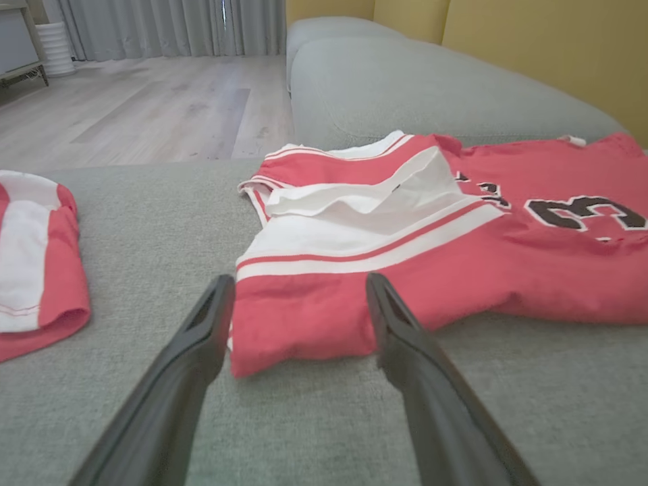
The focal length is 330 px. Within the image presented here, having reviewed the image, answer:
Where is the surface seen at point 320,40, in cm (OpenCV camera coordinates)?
(-1.3, -77.5, 128.4)

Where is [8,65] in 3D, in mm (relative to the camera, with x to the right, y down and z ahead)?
(-1869, -1066, 1784)

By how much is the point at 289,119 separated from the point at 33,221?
4.999 ft

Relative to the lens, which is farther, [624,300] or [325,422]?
[624,300]

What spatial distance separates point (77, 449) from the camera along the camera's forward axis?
0.113 meters

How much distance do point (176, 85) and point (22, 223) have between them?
2.349 metres

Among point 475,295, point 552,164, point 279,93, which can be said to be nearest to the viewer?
point 475,295

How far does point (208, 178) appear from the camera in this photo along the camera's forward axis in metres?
0.303

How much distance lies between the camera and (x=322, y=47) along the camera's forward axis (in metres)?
1.140

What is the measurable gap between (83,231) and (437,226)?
9.37 inches

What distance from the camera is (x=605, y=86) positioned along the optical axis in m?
0.701

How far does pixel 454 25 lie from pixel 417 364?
1.583 metres

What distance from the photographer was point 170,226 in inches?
8.99

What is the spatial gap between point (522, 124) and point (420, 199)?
48.3cm

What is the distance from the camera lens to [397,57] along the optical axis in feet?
2.989

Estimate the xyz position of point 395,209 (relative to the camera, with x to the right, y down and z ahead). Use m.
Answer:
(0.041, -0.019, 0.193)

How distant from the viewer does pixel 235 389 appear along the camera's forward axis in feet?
0.441

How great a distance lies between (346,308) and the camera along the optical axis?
15.0cm

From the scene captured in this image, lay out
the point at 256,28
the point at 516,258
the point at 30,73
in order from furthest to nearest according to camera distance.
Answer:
the point at 256,28 → the point at 30,73 → the point at 516,258

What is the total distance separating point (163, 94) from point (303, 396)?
228.7 centimetres

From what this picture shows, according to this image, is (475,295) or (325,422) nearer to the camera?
(325,422)

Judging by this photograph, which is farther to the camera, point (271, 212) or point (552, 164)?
point (552, 164)

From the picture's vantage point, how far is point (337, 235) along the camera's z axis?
191 millimetres
